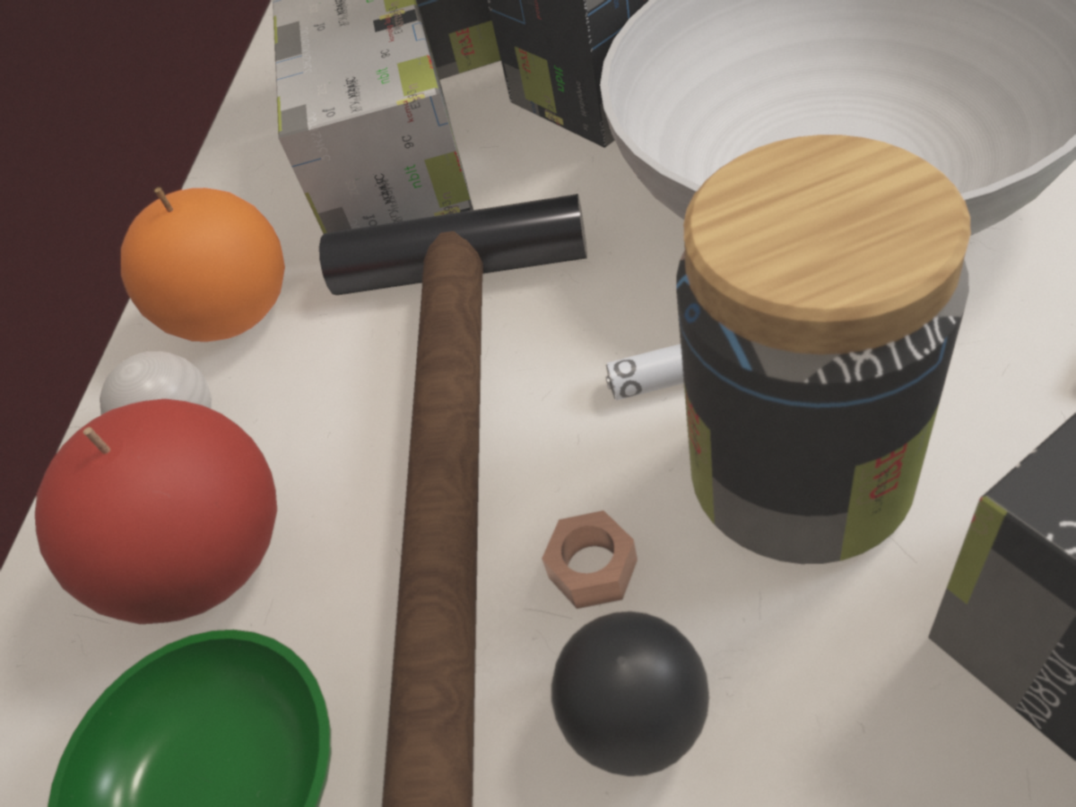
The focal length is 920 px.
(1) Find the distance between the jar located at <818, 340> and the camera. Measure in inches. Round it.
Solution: Approximately 8 inches.
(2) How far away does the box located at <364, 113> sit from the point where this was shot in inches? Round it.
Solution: Its depth is about 14 inches.
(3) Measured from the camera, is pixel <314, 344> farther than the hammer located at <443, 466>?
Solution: Yep.
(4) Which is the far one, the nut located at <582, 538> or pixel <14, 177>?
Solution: It would be pixel <14, 177>.
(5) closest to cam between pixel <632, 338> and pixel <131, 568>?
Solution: pixel <131, 568>
